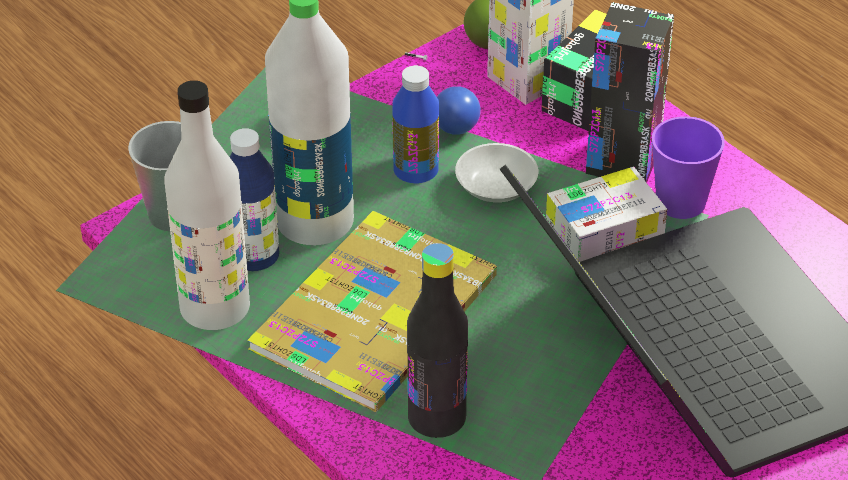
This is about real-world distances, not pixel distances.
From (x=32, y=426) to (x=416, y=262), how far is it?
0.993 metres

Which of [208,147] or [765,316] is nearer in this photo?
[208,147]

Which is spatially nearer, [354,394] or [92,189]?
[354,394]

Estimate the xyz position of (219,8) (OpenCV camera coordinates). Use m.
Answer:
(-0.376, -0.426, 3.733)

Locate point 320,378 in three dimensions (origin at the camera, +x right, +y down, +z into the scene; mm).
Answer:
(-108, 144, 2112)

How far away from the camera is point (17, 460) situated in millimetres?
2953

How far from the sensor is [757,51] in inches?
143.30

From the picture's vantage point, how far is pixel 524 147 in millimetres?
2389

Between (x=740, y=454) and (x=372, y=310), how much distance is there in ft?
1.384

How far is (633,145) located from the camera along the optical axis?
230.0 cm

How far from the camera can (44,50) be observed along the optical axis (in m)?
3.644

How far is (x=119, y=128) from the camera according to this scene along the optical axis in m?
3.489

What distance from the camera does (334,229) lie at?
7.417ft

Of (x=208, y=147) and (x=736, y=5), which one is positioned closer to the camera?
(x=208, y=147)

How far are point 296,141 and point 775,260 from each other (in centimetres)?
54.2

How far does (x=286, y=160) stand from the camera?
86.25 inches

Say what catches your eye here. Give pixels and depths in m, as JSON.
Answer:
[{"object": "bowl", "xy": [487, 174], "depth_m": 2.347}, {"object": "laptop", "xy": [726, 334], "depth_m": 2.152}]

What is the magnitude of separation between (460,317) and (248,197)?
1.038ft
